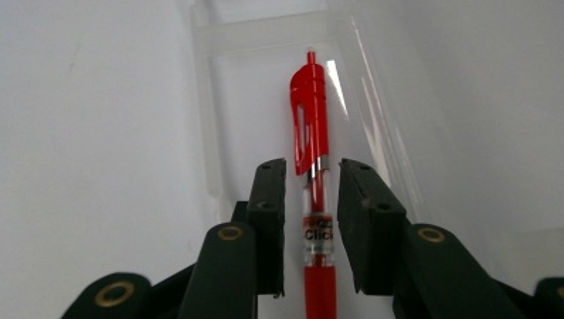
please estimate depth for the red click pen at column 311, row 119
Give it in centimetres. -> Approximately 13.0 centimetres.
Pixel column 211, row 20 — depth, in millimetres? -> Approximately 158 millimetres.
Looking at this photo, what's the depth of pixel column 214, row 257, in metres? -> Approximately 0.062 metres.
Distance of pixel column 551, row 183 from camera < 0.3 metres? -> Yes.
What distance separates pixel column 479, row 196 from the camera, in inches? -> Approximately 5.2 inches.
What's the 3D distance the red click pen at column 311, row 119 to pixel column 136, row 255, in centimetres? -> Approximately 9.0 centimetres.
